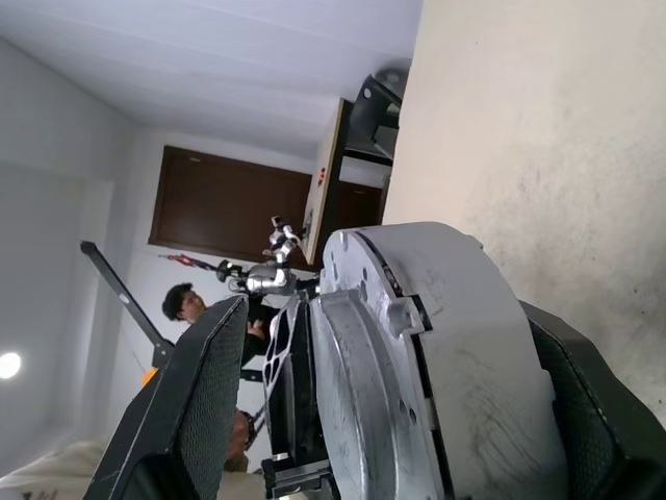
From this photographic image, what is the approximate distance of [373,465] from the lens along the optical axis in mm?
78

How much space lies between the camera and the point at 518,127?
28.7cm

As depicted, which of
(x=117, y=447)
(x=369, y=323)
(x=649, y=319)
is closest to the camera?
(x=117, y=447)

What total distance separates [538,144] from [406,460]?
245mm

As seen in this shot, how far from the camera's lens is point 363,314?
0.292 feet

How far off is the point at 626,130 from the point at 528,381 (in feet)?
0.589

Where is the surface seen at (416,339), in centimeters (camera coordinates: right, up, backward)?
(1.5, -1.5, -7.1)

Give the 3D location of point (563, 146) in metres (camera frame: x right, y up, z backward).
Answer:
(0.136, 0.060, -0.235)

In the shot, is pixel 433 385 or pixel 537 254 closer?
pixel 433 385

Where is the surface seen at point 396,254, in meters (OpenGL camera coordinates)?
(0.014, -0.001, -0.082)

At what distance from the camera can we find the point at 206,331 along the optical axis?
83 mm

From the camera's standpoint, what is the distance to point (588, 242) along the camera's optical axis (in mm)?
205

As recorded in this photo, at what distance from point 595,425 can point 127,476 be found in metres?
0.072

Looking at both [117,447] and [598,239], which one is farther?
[598,239]

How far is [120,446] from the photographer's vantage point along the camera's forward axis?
0.063 meters

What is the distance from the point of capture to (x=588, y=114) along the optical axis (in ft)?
0.718

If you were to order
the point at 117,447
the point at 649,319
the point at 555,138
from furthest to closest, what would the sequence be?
1. the point at 555,138
2. the point at 649,319
3. the point at 117,447

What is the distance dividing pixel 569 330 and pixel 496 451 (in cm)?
2.9

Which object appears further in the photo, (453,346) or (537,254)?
(537,254)

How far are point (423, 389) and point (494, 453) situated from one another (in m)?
0.015

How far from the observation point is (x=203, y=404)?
0.073 m

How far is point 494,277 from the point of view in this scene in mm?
81
